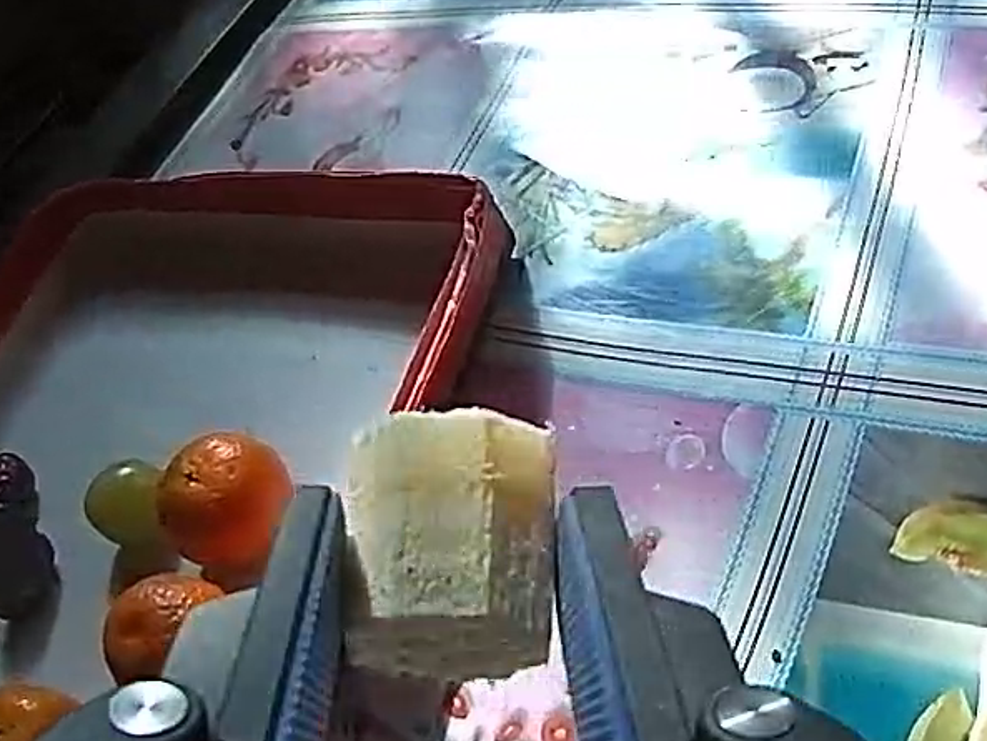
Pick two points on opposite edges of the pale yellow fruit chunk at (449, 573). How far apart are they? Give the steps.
Real size ~ 3.4 cm
Opposite edges: (449, 412), (449, 683)
Size in the image = 683 - 412 = 271 px
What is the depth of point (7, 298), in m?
0.373
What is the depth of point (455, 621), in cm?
11.2
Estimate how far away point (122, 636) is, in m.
0.226
